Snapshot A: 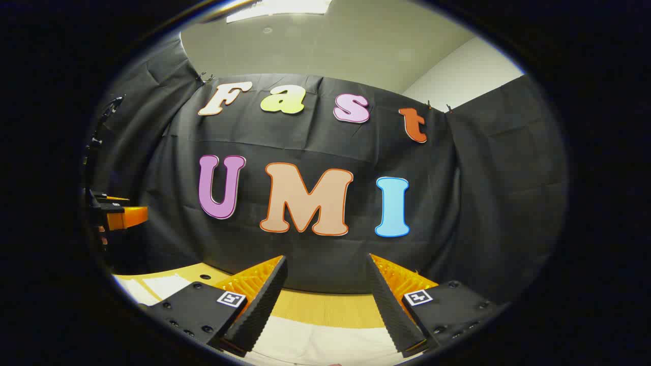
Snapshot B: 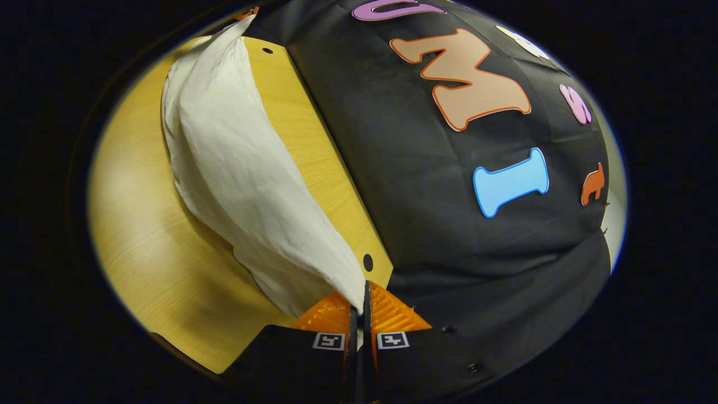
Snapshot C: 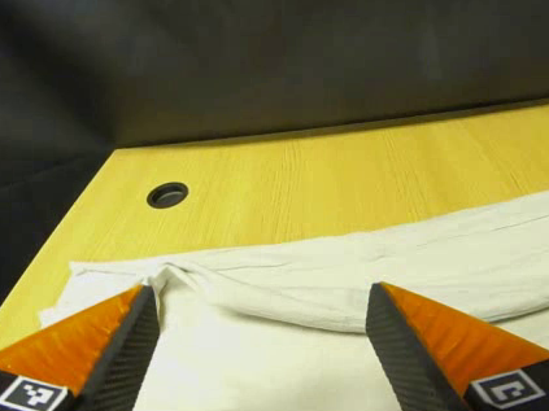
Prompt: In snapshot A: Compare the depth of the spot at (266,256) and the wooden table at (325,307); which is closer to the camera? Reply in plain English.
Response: Between the spot at (266,256) and the wooden table at (325,307), the one more in the foreground is the wooden table at (325,307).

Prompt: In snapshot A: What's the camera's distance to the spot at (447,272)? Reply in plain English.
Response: The spot at (447,272) sits 0.636m from the camera.

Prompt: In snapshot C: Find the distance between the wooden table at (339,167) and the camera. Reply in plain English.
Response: Measured from the camera, the wooden table at (339,167) is 0.496m away.

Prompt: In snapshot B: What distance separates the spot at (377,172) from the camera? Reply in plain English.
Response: The spot at (377,172) sits 0.519m from the camera.

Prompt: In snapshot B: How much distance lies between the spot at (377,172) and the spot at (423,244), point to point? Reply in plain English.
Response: Straight-line distance, the spot at (377,172) to the spot at (423,244): 0.310m.

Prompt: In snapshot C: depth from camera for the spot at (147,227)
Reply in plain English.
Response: The depth of the spot at (147,227) is 0.464m.

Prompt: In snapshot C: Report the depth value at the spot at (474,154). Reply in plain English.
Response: The camera sees the spot at (474,154) at a depth of 0.463m.

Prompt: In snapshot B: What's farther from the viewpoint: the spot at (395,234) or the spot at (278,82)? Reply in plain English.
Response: Measured from the camera, the farther of the spot at (395,234) and the spot at (278,82) is the spot at (395,234).

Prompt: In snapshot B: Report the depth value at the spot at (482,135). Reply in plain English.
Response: Relative to the camera, the spot at (482,135) sits at a depth of 0.339m.

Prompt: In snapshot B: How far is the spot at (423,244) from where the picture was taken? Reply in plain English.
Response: The spot at (423,244) sits 0.568m from the camera.

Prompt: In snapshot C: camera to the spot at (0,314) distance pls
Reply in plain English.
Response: The spot at (0,314) has a depth from the camera of 0.364m.

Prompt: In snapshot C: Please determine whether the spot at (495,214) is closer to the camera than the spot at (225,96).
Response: yep

